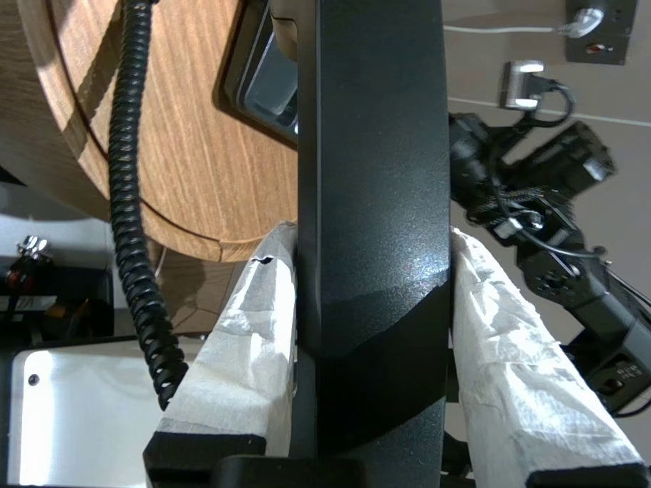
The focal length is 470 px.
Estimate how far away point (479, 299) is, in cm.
9.0
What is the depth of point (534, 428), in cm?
6.5
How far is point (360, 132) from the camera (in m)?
0.099
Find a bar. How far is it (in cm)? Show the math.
Location: (372, 179)
Edge pixels: (298, 248), (449, 250)
Size in pixels = √((449 - 298)² + (250 - 248)²) = 151 px
Physical size ≈ 3.3 cm
Distance from the camera = focal length × physical size / size in pixels = 470 × 3.3 / 151 = 10.3 cm
